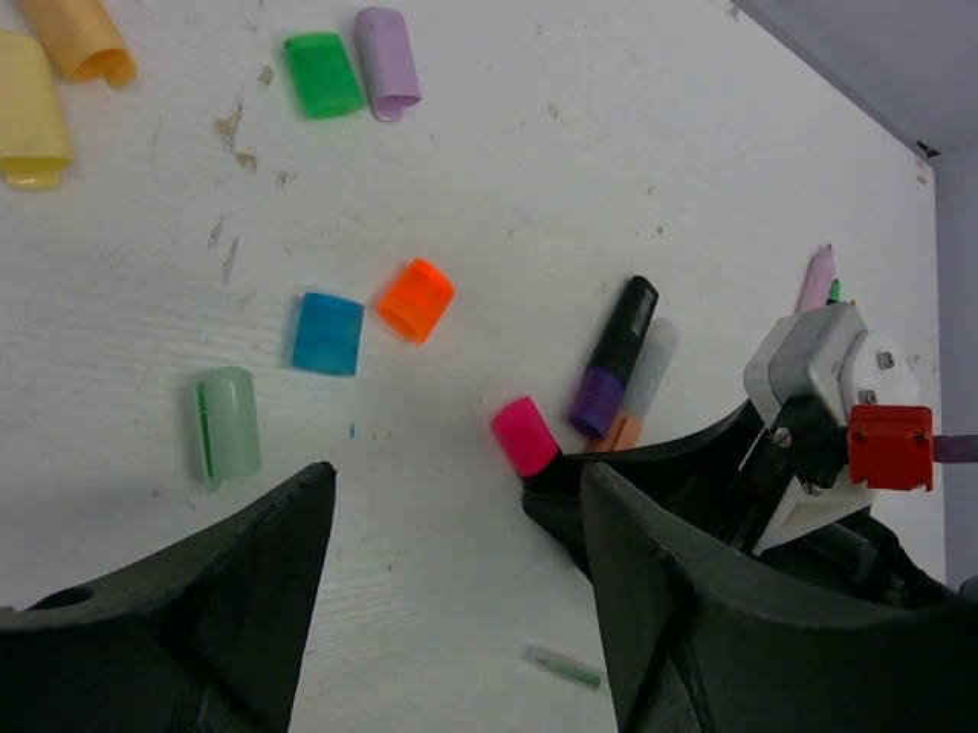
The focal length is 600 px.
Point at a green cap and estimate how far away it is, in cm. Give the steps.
Pixel: (225, 390)
Endpoints: (221, 369), (234, 478)
Size in the image = √((234 − 221)² + (478 − 369)²) = 110 px
True size ≈ 3.9 cm
Depth = focal length × true size ÷ size in the image = 600 × 3.9 ÷ 110 = 21.3 cm
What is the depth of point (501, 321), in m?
0.311
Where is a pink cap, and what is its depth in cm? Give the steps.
Pixel: (521, 431)
Endpoints: (507, 406), (542, 467)
Size in the image = √((542 − 507)² + (467 − 406)²) = 70 px
True size ≈ 3.5 cm
Depth = focal length × true size ÷ size in the image = 600 × 3.5 ÷ 70 = 30.0 cm
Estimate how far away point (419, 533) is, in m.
0.276
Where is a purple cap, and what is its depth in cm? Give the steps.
Pixel: (385, 57)
Endpoints: (363, 68), (411, 58)
Size in the image = √((411 − 363)² + (68 − 58)²) = 49 px
True size ≈ 2.2 cm
Depth = focal length × true size ÷ size in the image = 600 × 2.2 ÷ 49 = 26.9 cm
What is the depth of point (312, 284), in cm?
25.1
